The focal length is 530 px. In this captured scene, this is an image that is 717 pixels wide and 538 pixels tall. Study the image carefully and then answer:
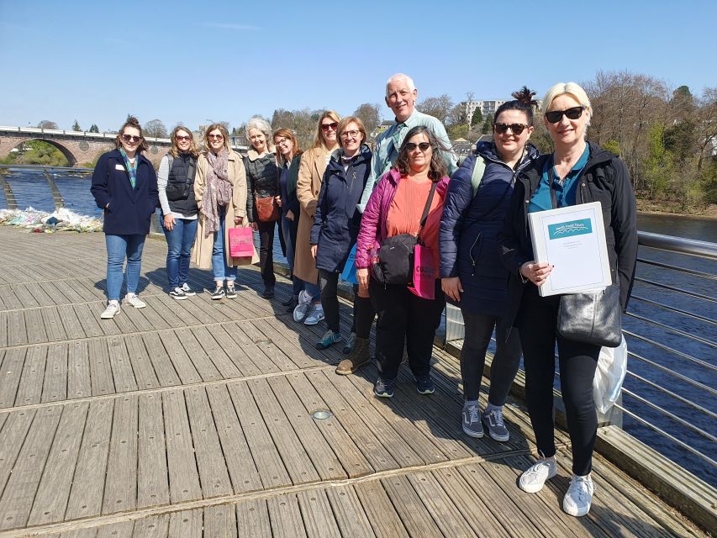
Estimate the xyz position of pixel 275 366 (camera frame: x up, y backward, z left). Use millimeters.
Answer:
(-728, -3963, 624)

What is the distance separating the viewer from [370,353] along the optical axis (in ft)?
13.6

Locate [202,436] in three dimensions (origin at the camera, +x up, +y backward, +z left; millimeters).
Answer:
(-930, -2930, 867)

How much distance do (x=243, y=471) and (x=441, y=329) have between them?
2.23 m

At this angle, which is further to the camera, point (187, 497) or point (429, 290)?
point (429, 290)

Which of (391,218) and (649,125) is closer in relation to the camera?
(391,218)

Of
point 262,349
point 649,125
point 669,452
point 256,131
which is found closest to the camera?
point 262,349

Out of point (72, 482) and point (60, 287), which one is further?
point (60, 287)

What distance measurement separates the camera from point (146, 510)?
2293 mm

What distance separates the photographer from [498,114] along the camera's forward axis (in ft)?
8.57

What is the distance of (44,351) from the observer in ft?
13.9

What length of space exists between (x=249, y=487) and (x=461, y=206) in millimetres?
1713

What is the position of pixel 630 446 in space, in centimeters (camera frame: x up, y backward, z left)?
(-89, -263, -135)

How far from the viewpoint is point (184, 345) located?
443cm

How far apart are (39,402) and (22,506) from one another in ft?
3.94

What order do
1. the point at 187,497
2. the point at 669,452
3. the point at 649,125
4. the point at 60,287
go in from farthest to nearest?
the point at 649,125
the point at 669,452
the point at 60,287
the point at 187,497

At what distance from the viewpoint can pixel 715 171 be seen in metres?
40.0

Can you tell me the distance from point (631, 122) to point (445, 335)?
157 feet

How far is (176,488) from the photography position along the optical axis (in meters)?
2.45

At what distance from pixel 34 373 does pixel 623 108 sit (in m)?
49.4

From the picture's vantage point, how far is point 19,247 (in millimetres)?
9484

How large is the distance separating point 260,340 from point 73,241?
294 inches

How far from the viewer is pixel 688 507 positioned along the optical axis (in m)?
2.25
